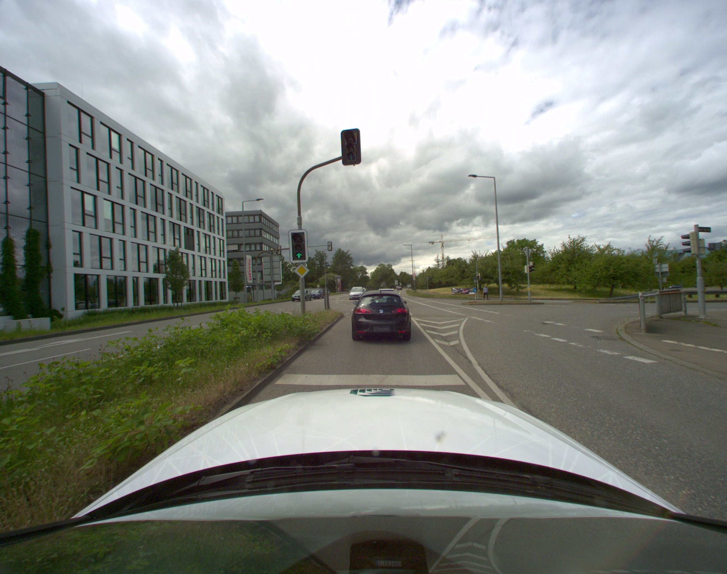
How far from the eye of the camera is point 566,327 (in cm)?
931

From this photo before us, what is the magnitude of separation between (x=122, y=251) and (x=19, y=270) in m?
7.73

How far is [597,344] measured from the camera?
6.80 meters

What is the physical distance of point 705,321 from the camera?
9105 mm

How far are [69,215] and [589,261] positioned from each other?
56512 millimetres

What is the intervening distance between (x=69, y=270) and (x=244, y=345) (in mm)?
26971

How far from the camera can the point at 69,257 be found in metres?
21.8

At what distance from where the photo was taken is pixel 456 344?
7214 millimetres

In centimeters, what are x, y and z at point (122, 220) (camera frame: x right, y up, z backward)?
(-2431, 628, -2684)

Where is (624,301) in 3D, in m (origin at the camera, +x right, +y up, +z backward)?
(19.25, -1.19, -20.47)

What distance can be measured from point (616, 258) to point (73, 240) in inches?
2170

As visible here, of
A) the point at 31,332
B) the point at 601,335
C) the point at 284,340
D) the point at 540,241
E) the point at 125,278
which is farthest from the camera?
the point at 540,241

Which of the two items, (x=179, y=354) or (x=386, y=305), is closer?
(x=179, y=354)

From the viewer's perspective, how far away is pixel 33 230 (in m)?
20.6

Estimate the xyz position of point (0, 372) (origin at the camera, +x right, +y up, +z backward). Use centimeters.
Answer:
(-761, -177, -562)

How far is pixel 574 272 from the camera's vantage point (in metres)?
34.0

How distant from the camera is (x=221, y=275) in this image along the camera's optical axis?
44582 mm

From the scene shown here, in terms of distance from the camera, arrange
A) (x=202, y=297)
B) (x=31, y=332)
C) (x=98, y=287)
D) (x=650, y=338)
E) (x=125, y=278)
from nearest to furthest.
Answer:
(x=650, y=338) → (x=31, y=332) → (x=98, y=287) → (x=125, y=278) → (x=202, y=297)

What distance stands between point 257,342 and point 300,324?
1.80 meters

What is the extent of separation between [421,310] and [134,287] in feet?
97.4

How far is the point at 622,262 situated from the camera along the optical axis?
108 ft

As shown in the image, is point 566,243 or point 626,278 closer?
point 626,278

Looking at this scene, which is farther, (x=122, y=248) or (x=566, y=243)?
(x=566, y=243)
